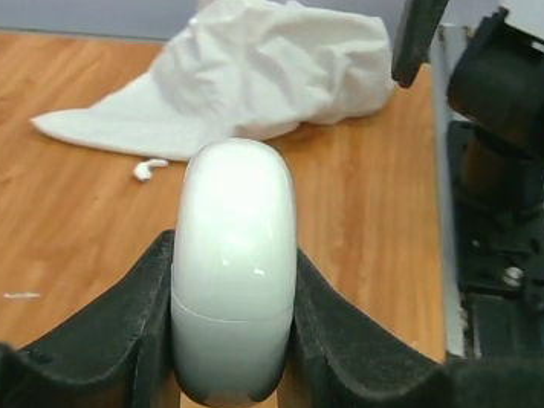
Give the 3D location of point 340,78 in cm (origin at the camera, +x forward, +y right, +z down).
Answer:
(53.6, 6.0, -11.3)

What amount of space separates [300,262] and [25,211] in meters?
0.418

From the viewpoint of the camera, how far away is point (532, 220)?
46.8 cm

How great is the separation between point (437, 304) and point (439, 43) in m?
0.386

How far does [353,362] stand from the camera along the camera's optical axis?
75 mm

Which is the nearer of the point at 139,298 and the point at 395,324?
the point at 139,298

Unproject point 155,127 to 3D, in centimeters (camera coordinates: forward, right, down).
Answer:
(56.0, -11.1, -7.3)

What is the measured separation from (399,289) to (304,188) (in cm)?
12.3

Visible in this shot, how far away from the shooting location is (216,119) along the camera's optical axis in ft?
1.786

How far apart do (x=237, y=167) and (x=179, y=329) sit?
0.028m

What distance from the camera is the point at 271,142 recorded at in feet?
1.818

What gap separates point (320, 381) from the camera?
2.67 inches

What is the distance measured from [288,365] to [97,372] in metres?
0.042

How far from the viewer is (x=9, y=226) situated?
47.2 centimetres

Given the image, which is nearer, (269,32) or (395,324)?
(395,324)

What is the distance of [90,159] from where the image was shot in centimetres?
53.5

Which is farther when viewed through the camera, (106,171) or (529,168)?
(106,171)

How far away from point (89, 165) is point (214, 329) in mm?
469

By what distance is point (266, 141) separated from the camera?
55.6 cm

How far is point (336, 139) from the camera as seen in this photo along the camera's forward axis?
55.9 cm

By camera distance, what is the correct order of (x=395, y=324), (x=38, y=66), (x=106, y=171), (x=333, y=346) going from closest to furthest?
1. (x=333, y=346)
2. (x=395, y=324)
3. (x=106, y=171)
4. (x=38, y=66)

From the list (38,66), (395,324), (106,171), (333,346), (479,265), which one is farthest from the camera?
(38,66)

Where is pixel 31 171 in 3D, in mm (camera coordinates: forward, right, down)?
(521, -216, -29)
